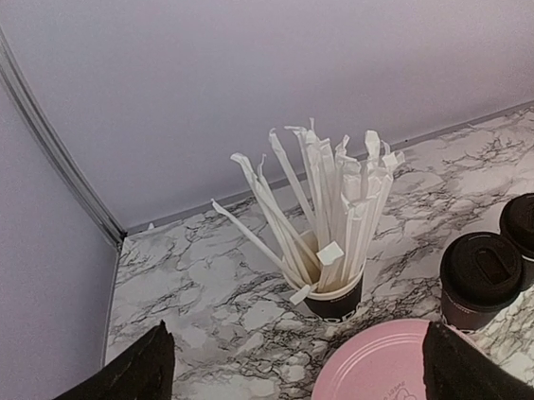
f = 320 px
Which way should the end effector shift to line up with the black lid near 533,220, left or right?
right
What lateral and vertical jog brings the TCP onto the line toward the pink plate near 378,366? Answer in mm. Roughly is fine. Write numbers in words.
ninety-three millimetres to the right, then two hundred thirty-three millimetres down
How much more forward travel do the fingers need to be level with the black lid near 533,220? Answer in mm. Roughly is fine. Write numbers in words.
one hundred sixty-eight millimetres
